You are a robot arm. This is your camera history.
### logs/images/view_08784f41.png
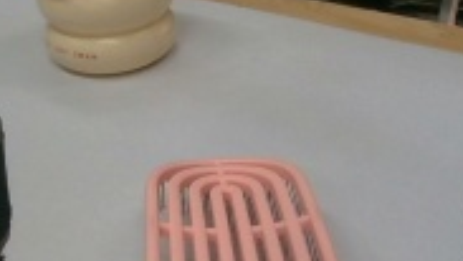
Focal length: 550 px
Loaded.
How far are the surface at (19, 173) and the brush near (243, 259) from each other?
6.2 inches

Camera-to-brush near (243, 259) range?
8.4 inches

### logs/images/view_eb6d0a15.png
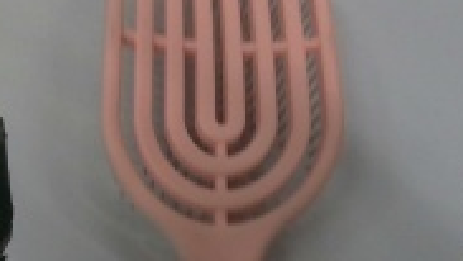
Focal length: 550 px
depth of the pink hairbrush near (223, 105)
6.7 inches

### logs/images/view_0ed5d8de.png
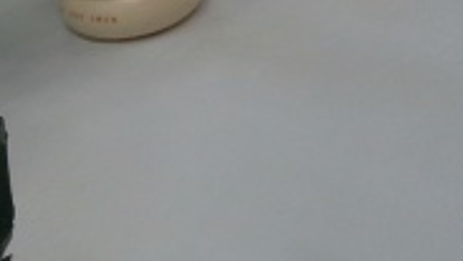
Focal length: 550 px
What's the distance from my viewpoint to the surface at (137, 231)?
8.9 inches

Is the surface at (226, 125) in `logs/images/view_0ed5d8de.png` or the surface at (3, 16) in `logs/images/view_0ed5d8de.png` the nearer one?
the surface at (226, 125) in `logs/images/view_0ed5d8de.png`

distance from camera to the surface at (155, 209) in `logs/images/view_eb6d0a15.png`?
6.1 inches

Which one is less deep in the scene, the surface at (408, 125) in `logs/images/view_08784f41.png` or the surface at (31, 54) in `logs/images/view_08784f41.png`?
the surface at (408, 125) in `logs/images/view_08784f41.png`

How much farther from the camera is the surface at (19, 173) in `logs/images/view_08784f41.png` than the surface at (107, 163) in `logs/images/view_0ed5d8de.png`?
1.8 inches

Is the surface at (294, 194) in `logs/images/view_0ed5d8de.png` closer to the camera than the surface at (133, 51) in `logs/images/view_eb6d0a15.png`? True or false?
false

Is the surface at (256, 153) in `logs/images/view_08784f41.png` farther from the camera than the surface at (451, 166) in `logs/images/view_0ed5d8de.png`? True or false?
true

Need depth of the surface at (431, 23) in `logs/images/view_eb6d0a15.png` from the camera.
8.9 inches

